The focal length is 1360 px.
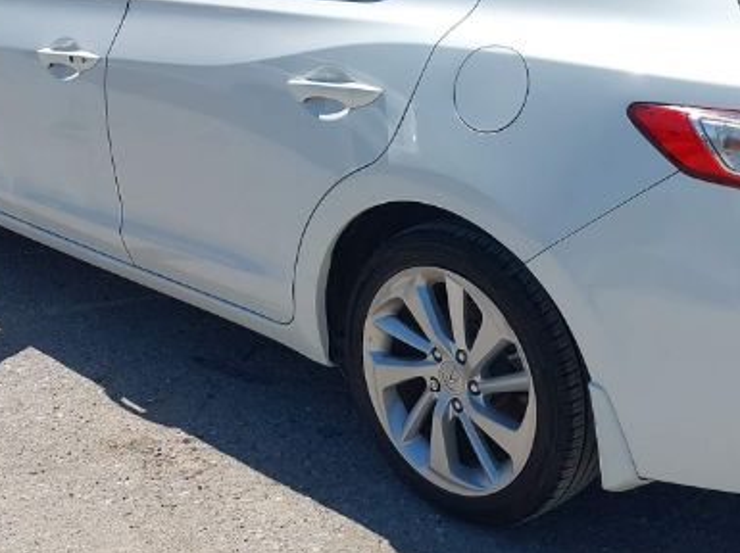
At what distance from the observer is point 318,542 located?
11.5 feet

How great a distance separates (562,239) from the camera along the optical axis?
2.93 meters

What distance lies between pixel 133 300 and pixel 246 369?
74 cm

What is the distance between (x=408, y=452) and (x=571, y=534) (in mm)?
469

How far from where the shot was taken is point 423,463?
3525 mm

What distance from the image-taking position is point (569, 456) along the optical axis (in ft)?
10.3

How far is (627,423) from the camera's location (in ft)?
9.81

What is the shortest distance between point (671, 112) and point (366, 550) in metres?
1.38

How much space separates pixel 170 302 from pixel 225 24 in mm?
1498

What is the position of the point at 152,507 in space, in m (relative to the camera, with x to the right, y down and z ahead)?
(-0.57, 0.61, 3.68)

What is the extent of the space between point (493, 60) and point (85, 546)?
1593 millimetres

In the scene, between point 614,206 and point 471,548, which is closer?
point 614,206

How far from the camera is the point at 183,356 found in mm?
4557

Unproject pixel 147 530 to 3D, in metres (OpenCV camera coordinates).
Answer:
(-0.57, 0.65, 3.57)

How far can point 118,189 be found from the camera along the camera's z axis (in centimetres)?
417

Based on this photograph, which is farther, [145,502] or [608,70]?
[145,502]

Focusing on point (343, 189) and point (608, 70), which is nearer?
point (608, 70)

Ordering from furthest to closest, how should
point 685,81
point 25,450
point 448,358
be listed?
point 25,450
point 448,358
point 685,81

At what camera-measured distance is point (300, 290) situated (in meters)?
3.68

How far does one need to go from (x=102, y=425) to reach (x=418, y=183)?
144 centimetres

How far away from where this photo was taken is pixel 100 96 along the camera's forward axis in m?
4.11

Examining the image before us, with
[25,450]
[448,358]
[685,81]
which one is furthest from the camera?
[25,450]

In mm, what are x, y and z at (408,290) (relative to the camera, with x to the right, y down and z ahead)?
(97, 35, 3379)
